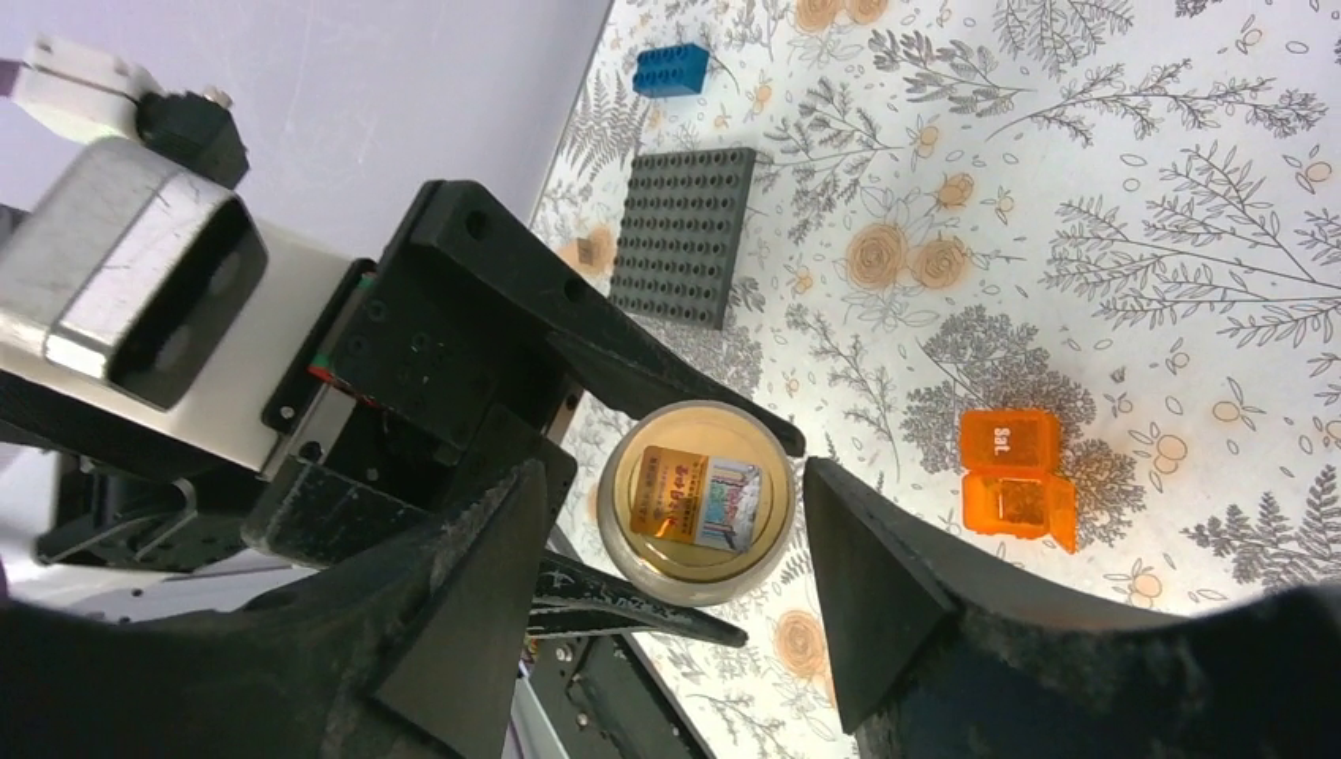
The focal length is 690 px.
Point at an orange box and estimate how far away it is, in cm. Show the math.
Location: (1008, 438)
Endpoints: (1010, 410), (1010, 473)
Apparent size = 473 − 410 = 63 px
Physical size ≈ 2.9 cm
Distance = focal length × physical size / apparent size = 690 × 2.9 / 63 = 31.8 cm
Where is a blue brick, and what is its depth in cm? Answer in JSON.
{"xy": [672, 67], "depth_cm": 52.0}
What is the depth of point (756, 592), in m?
0.447
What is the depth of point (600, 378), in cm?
21.0
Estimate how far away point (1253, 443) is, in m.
0.269
